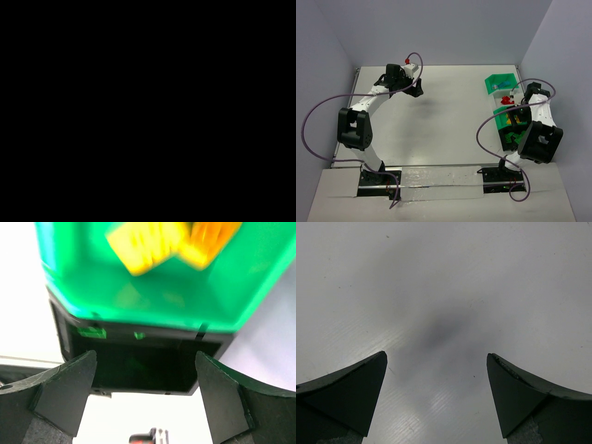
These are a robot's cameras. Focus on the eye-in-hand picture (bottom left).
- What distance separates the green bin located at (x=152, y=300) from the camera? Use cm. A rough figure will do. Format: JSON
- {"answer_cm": 16}
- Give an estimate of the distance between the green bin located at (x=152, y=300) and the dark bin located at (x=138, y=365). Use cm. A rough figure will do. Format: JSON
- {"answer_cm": 12}
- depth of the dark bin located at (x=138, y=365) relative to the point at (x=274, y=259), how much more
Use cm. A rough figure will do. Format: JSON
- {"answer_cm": 14}
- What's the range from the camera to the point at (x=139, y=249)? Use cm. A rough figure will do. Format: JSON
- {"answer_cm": 14}
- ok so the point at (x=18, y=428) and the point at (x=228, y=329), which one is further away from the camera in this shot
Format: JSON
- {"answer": "point at (x=228, y=329)"}
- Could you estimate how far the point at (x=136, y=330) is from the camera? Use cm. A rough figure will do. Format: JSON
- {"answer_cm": 15}
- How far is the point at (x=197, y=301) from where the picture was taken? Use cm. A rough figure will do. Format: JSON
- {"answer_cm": 17}
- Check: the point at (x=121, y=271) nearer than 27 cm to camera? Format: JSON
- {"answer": true}
